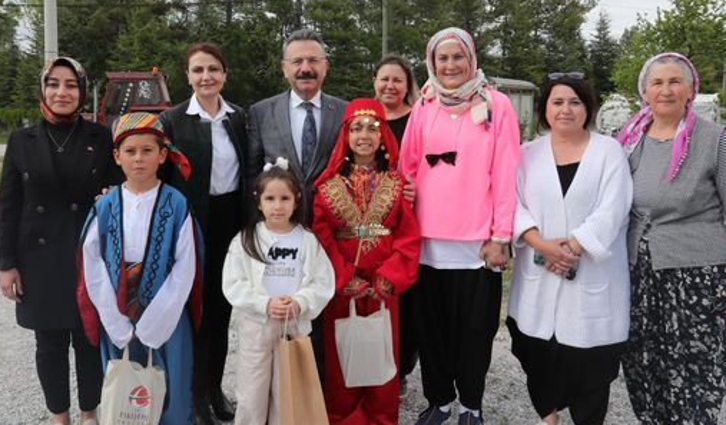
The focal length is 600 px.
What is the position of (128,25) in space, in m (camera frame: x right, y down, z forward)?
(-11.46, -9.15, 28.71)

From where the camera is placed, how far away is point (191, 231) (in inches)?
108

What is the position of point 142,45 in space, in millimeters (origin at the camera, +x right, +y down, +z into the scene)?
(-10243, -7781, 27361)

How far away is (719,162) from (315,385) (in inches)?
80.8

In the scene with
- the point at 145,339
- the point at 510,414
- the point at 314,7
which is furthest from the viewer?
the point at 314,7

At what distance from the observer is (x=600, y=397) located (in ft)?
9.70

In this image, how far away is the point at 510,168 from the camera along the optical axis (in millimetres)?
2910

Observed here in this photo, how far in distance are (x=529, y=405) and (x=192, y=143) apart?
2.50 m

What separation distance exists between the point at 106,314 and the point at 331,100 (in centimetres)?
164

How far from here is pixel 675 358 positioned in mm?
2808

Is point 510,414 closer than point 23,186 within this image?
No

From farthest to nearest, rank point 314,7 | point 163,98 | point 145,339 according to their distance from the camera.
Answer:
1. point 314,7
2. point 163,98
3. point 145,339

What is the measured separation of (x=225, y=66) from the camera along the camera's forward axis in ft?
10.4

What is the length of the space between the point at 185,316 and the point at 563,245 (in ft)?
5.97

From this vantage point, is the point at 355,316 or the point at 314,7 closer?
the point at 355,316

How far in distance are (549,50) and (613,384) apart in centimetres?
3549

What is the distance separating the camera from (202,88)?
10.0 feet

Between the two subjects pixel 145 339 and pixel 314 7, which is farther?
pixel 314 7

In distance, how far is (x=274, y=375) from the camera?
9.04 ft

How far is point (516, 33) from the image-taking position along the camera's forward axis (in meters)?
34.0

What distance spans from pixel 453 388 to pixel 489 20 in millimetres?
33546

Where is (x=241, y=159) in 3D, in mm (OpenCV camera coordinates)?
(-656, -286, 3193)

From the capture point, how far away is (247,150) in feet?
10.7
